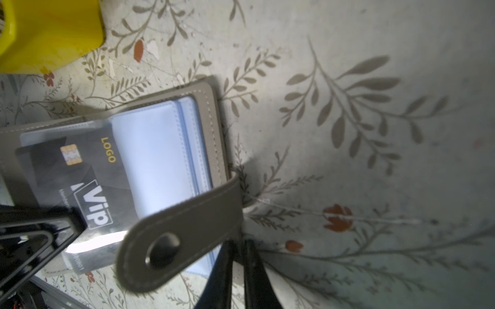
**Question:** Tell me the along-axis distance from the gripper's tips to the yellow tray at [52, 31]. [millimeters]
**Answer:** ~35 millimeters

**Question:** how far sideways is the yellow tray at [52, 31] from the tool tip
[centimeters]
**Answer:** left 9 centimeters

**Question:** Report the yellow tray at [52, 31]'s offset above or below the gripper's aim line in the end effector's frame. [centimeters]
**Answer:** up 10 centimeters

